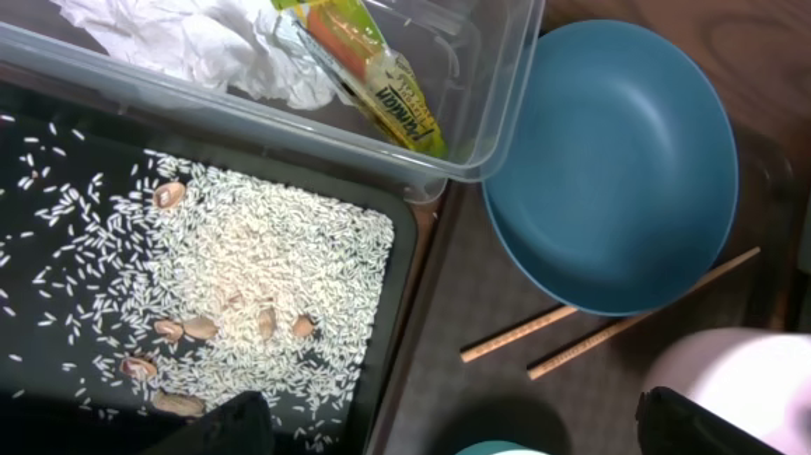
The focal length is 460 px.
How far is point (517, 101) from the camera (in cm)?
23.0
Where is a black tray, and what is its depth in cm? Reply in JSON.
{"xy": [58, 436], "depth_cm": 25.9}
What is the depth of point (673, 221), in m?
0.359
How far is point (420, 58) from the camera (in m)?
0.318
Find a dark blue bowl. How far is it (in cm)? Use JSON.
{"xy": [611, 191], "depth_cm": 36.0}
